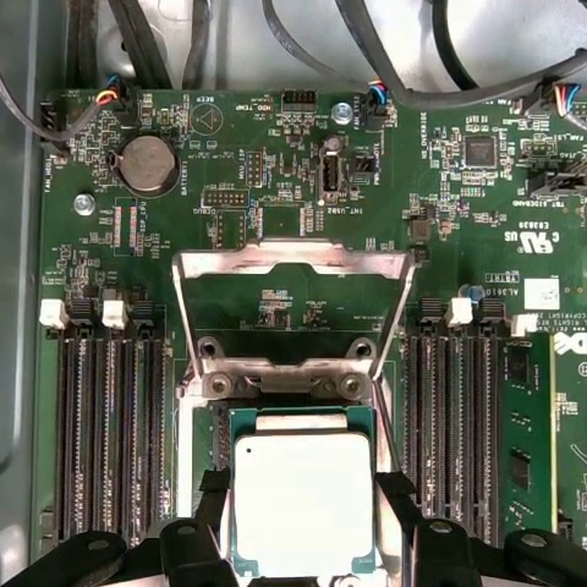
[INFO] the small white sticker seen at 542,292 breadth: 0.5 inches
[INFO] camera-to-small white sticker seen at 542,292 distance: 7.0 inches
